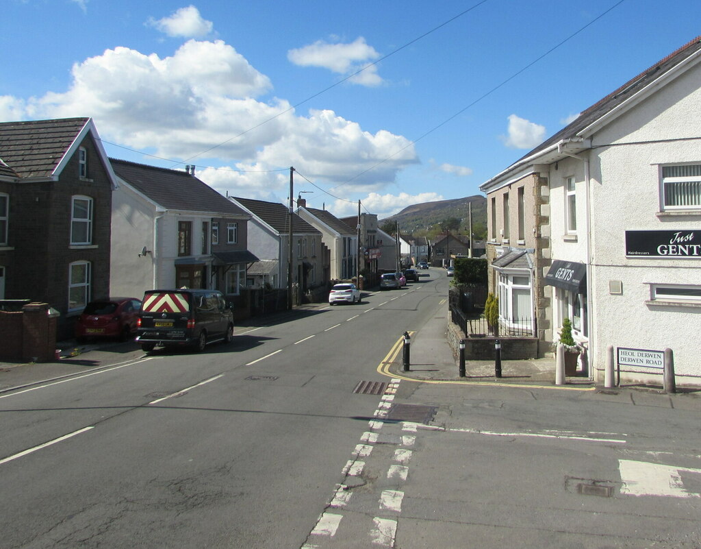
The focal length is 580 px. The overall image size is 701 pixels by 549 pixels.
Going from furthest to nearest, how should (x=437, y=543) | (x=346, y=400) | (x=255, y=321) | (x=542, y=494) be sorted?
(x=255, y=321) > (x=346, y=400) > (x=542, y=494) > (x=437, y=543)

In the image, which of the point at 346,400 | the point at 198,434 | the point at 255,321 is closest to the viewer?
the point at 198,434

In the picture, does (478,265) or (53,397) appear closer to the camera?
(53,397)

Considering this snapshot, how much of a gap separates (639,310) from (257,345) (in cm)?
1241

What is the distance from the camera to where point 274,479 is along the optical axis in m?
6.82

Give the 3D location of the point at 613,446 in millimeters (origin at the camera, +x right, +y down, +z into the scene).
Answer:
(3812, 2489, 8398)

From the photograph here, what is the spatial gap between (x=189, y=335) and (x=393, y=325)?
38.4ft

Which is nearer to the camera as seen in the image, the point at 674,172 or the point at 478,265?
the point at 674,172

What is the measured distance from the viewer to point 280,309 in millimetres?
37344

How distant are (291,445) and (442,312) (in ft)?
85.7

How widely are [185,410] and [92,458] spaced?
2.83 m

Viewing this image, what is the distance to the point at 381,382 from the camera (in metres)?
13.5

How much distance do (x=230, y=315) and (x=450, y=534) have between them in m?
16.8

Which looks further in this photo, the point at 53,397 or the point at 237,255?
the point at 237,255

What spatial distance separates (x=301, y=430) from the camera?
900cm

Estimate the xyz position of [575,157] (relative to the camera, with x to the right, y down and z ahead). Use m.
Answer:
(5.21, -2.70, 13.44)

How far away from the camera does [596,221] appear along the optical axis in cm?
1288

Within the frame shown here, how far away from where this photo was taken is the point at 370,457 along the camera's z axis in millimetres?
7777

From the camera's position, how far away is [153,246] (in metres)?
28.6

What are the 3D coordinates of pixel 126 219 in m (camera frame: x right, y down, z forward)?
(-11.18, -2.73, 28.92)

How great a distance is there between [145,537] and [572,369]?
1120cm

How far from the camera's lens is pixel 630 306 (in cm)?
1257

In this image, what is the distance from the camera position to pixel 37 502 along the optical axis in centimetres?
605
